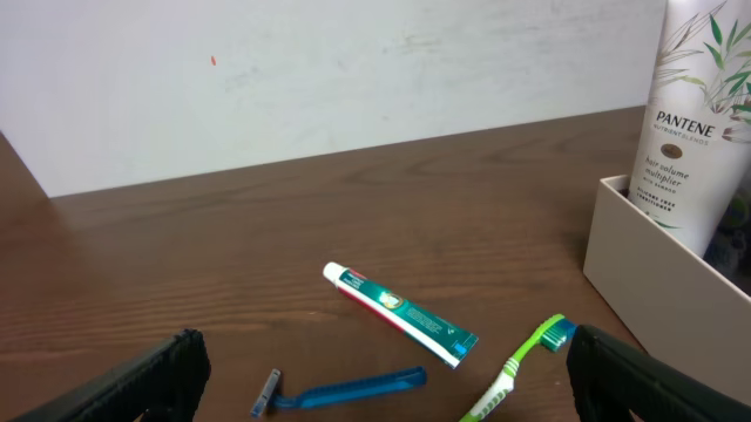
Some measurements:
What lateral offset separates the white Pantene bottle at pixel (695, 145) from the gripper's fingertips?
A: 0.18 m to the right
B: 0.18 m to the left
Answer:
A
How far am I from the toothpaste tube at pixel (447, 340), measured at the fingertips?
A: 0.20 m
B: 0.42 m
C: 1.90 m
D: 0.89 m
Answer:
A
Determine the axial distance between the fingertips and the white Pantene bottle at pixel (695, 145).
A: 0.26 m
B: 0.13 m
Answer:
B
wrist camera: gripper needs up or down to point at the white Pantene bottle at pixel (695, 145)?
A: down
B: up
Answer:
B
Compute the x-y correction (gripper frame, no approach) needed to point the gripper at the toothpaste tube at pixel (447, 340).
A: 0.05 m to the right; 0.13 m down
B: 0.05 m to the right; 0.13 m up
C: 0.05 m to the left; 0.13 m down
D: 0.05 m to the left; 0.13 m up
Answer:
A
